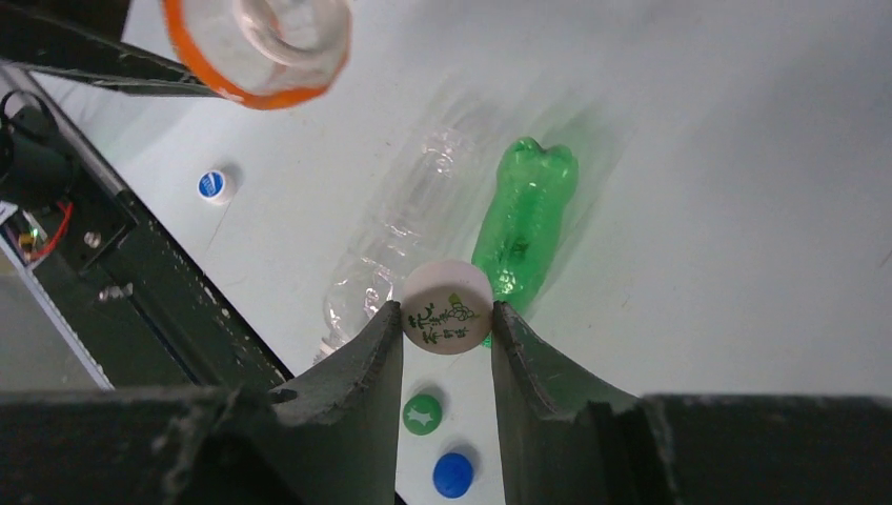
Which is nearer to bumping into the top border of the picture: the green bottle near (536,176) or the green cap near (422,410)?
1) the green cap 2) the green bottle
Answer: 2
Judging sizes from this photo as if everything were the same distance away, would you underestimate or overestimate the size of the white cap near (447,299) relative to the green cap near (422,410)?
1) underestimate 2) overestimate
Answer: 2
